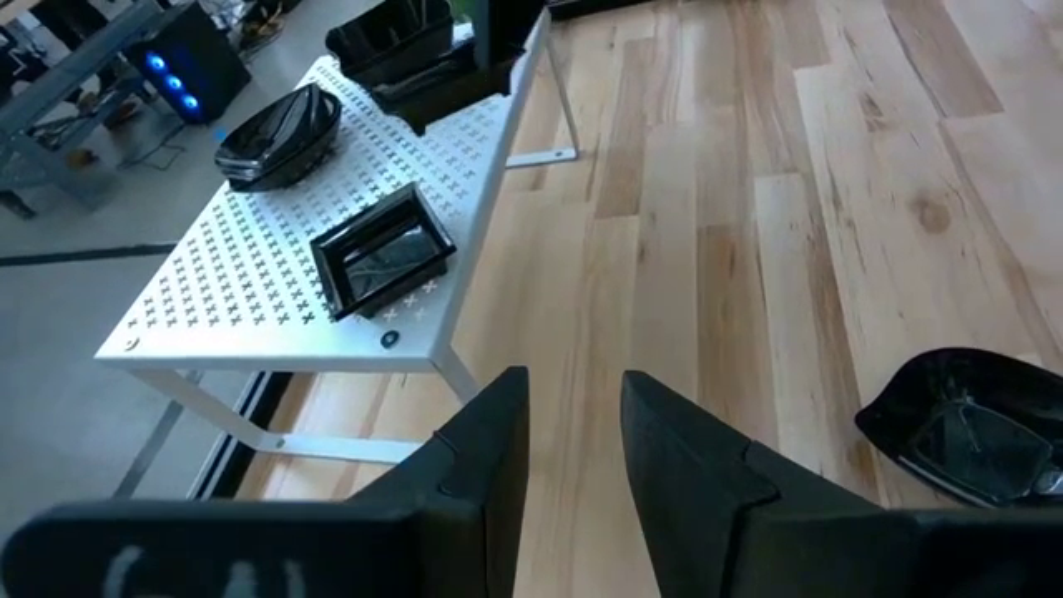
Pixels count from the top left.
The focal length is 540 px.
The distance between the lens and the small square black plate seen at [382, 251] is 27.7 centimetres.
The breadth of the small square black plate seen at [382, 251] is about 6.4 centimetres.
